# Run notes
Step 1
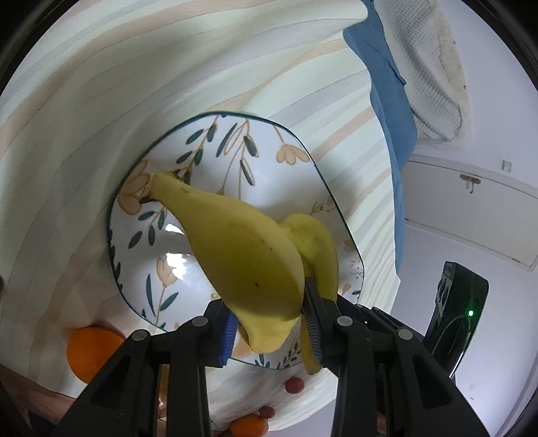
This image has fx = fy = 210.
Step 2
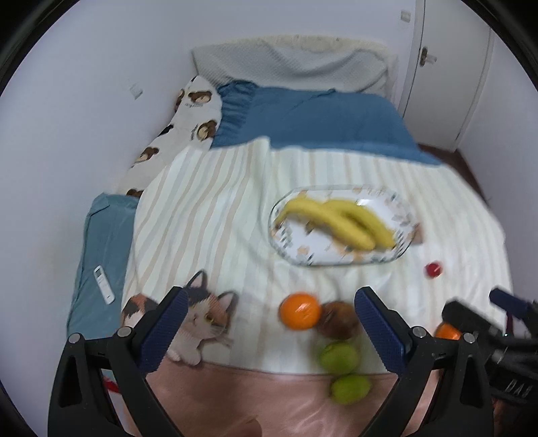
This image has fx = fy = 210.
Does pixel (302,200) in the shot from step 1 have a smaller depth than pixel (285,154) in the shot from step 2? Yes
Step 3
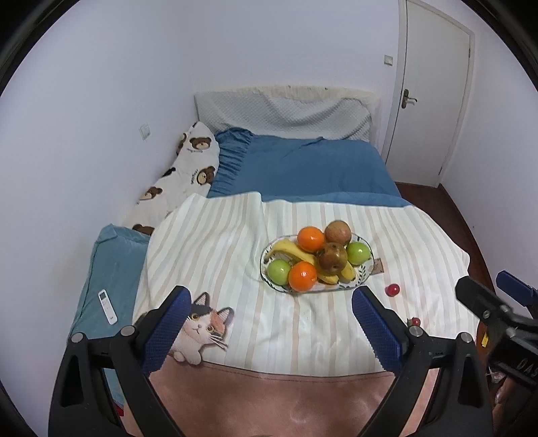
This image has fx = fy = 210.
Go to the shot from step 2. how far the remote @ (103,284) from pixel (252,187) ~27.2 inches
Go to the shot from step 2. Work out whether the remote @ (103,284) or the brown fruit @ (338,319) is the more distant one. The remote
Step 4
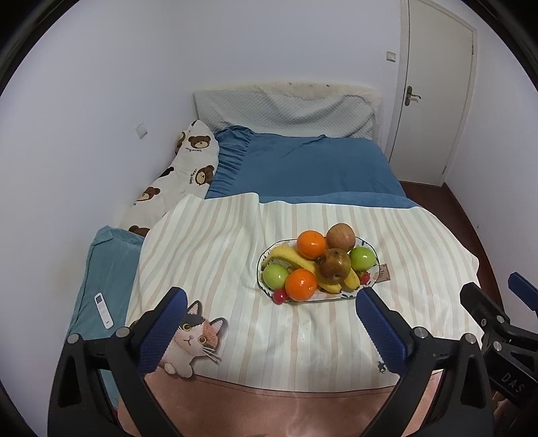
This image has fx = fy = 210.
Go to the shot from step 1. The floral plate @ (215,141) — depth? ~4.1 inches
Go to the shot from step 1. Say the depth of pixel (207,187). ~4.5 inches
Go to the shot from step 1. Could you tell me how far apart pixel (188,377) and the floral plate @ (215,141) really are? ~4.4 inches
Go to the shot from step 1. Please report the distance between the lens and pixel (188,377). ~1.8 inches
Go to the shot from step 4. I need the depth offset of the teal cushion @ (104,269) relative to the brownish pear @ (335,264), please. ~11.9 inches
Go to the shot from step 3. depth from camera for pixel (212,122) ~62.0 inches
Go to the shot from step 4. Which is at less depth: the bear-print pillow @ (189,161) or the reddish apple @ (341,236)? The reddish apple
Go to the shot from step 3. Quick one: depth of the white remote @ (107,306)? ~24.1 inches
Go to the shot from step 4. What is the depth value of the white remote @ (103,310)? ~23.0 inches
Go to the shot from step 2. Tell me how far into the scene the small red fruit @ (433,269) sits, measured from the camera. ~10.8 inches
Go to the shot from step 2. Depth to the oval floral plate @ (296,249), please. ~14.1 inches
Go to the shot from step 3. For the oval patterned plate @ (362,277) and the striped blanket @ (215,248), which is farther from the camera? The striped blanket
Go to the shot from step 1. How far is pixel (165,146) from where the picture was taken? ~3.6 inches
